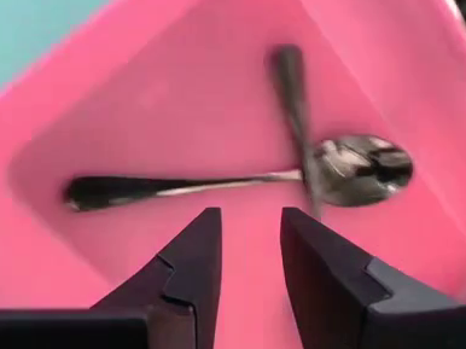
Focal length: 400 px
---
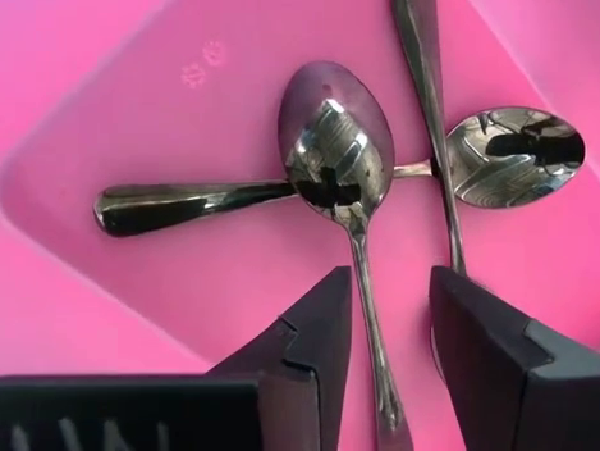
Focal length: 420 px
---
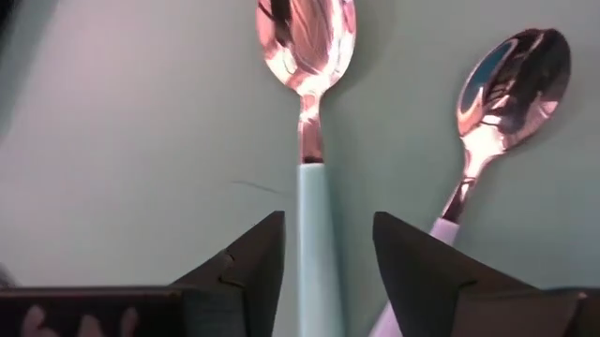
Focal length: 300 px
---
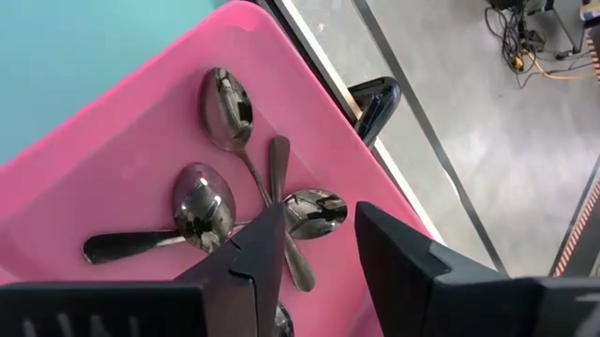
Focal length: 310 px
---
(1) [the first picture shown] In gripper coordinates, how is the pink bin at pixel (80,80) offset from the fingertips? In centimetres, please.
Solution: left: 7.5, up: 2.9 and forward: 8.4
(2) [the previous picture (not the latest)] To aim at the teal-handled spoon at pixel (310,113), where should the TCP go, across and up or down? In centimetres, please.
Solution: left: 0.7 and up: 3.5
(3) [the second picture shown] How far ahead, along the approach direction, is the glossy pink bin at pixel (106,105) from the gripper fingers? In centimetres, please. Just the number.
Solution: 4.1
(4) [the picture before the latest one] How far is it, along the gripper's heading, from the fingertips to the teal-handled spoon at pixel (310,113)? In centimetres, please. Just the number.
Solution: 2.8
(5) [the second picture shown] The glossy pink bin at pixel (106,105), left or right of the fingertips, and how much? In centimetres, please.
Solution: left: 9.2
